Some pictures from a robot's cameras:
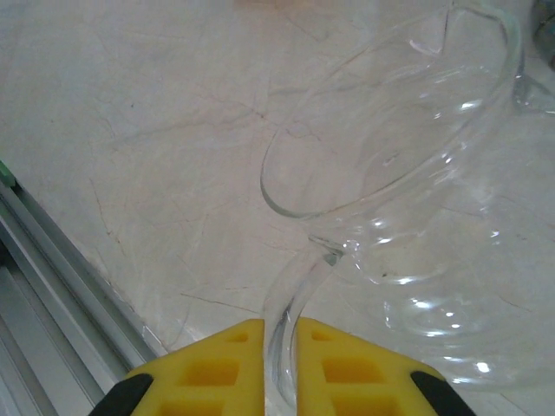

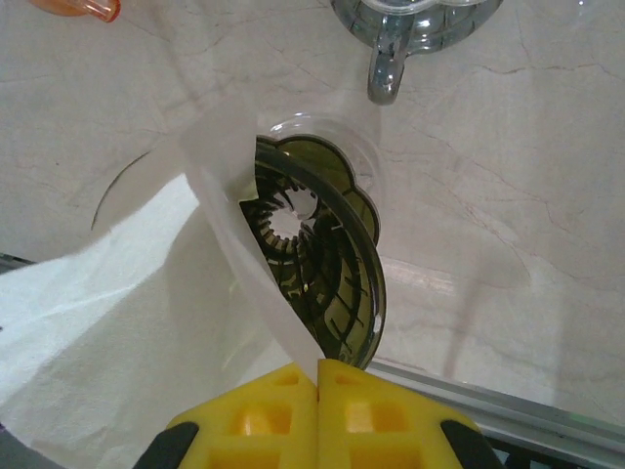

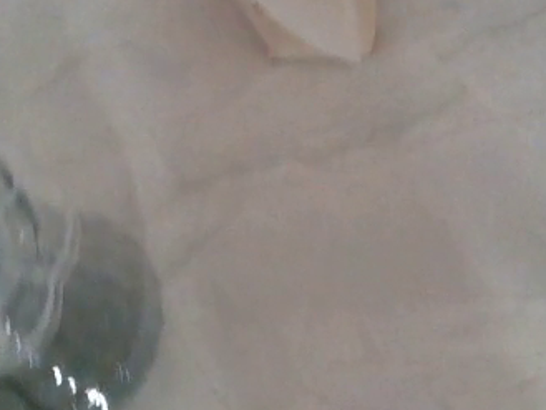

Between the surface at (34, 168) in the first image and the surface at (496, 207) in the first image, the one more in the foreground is the surface at (496, 207) in the first image.
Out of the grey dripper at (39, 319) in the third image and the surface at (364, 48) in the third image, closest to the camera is the grey dripper at (39, 319) in the third image.
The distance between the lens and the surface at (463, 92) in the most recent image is thirty-four centimetres.
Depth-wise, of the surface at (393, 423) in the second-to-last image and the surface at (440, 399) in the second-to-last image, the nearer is the surface at (393, 423) in the second-to-last image.
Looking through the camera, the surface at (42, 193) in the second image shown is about thirty-five centimetres away.
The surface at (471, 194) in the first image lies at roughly seventeen centimetres from the camera.
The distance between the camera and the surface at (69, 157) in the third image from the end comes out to twenty-seven centimetres.
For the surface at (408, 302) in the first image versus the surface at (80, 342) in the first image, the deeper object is the surface at (80, 342) in the first image.
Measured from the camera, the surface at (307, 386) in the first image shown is six centimetres away.
